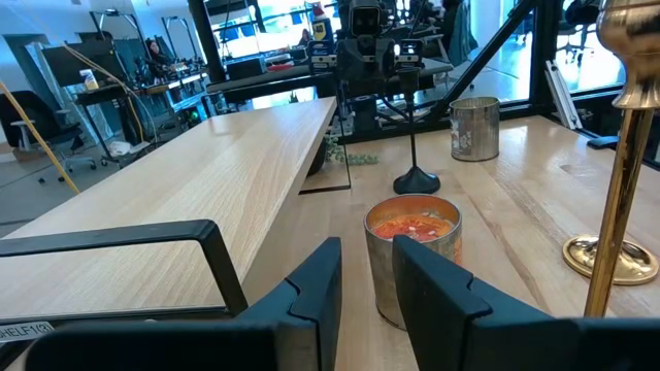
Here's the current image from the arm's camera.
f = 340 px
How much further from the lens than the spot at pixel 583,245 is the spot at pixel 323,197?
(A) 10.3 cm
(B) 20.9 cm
B

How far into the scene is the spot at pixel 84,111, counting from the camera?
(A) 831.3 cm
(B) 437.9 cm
B

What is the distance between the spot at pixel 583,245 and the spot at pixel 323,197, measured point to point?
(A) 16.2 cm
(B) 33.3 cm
B

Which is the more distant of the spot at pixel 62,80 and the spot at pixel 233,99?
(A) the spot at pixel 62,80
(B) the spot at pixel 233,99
A

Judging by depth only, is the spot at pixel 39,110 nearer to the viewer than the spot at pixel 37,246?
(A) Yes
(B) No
B

